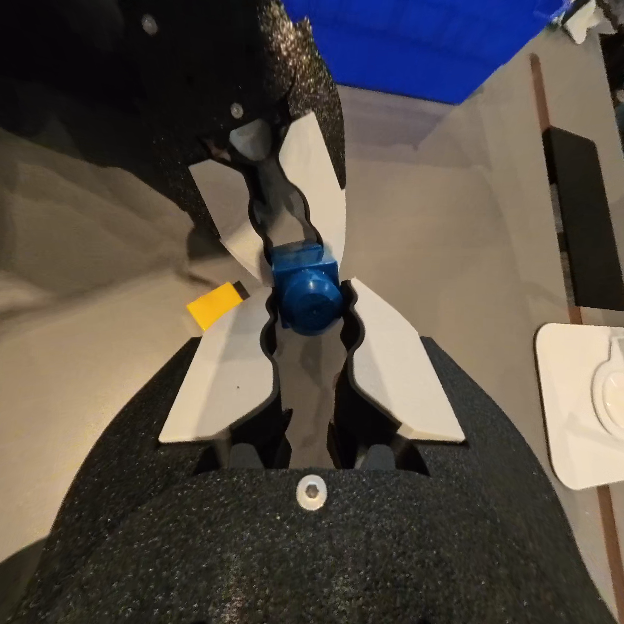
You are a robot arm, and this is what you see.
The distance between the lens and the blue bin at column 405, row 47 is 237 mm.
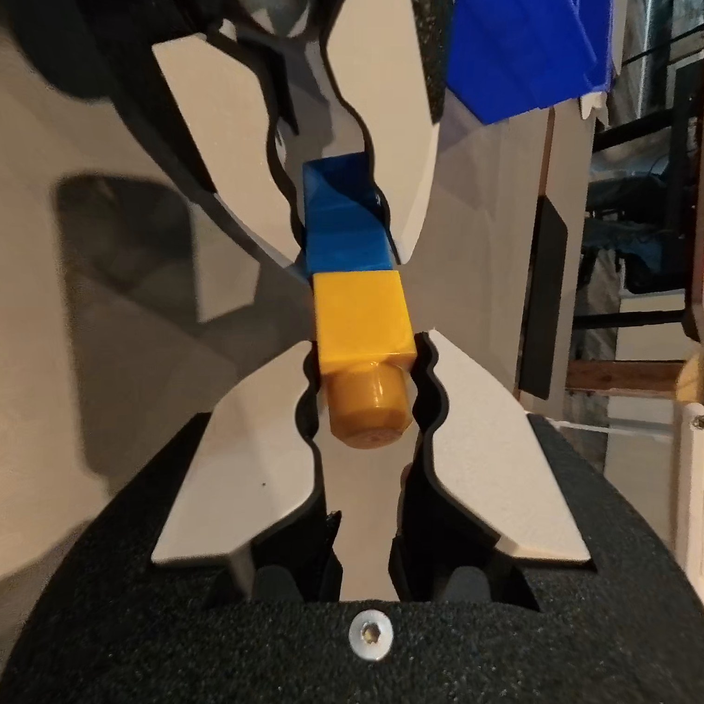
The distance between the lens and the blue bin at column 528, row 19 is 257 mm.
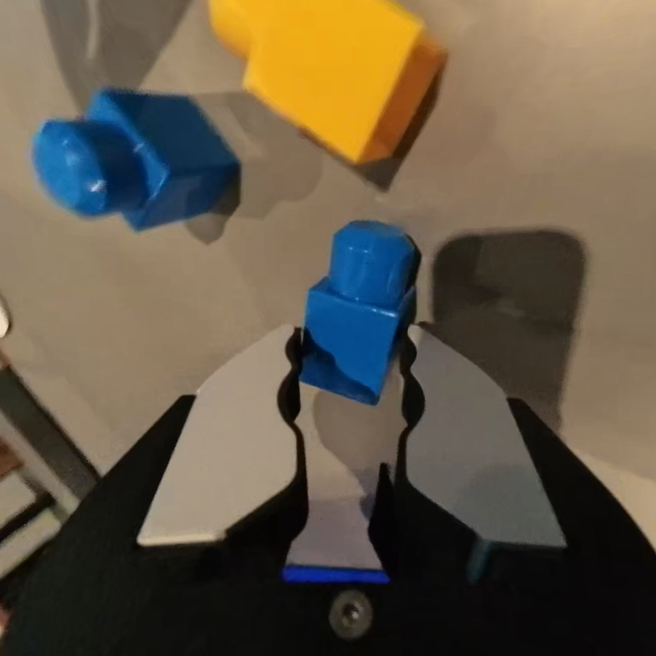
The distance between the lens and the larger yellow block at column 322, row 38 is 94 mm.
